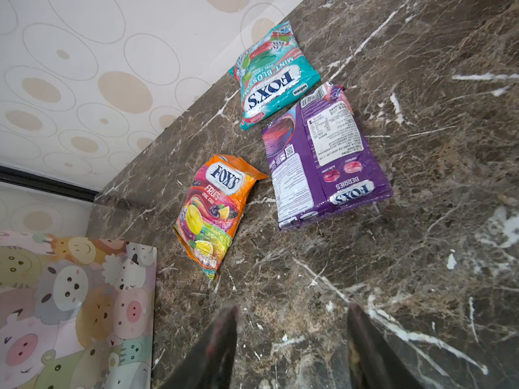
Turn this picture upside down. Is the purple snack packet at [329, 177] then on the left or right of the orange-magenta packet at [208, 220]?

Left.

Rotate the picture so its left edge becomes the top. Is the orange-magenta packet at [208, 220] now above or below the purple snack packet at [329, 177]?

Above.

